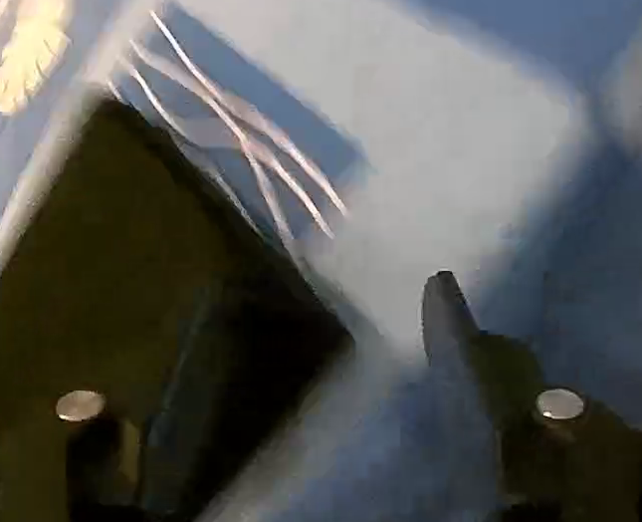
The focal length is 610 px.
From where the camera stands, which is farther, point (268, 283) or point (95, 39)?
point (95, 39)

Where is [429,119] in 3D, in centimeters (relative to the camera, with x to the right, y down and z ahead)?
(2.8, -3.6, 15.1)

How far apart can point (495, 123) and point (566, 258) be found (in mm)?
38

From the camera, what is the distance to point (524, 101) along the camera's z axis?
0.444 ft

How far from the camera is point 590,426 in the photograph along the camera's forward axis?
78mm

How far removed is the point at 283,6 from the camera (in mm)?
199

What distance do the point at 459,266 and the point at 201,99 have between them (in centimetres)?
12.4

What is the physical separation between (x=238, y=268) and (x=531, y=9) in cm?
10.5

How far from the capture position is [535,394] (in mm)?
86

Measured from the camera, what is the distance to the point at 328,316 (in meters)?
0.157

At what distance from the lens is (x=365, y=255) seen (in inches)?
6.13

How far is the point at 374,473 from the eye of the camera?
14.2cm

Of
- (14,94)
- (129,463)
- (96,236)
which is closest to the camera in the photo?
(129,463)

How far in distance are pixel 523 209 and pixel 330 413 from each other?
6.8 cm

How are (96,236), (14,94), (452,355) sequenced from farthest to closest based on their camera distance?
(14,94), (96,236), (452,355)

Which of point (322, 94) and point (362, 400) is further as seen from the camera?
point (322, 94)

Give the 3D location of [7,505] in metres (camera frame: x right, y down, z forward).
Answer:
(-0.038, 0.032, 0.065)

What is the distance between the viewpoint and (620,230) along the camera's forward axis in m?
0.117

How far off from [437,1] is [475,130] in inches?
1.68

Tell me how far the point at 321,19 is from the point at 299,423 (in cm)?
12.3

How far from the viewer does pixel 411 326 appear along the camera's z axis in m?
0.144

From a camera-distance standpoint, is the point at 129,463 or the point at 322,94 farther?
the point at 322,94

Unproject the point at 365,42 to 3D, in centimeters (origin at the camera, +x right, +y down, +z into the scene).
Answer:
(1.3, -6.3, 17.1)
